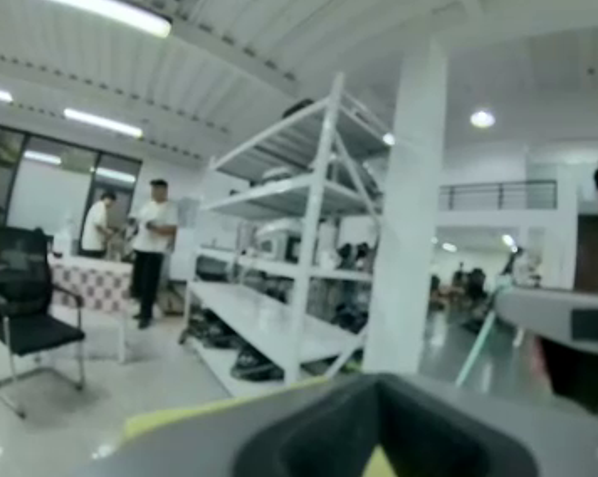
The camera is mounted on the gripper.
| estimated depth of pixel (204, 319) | 2.4 m |
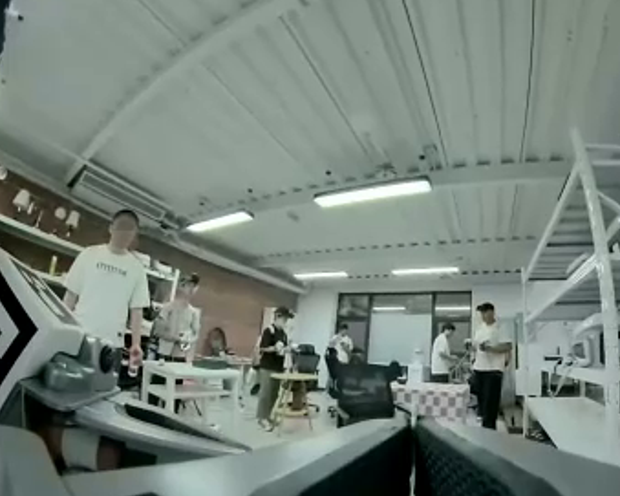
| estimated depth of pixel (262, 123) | 2.5 m |
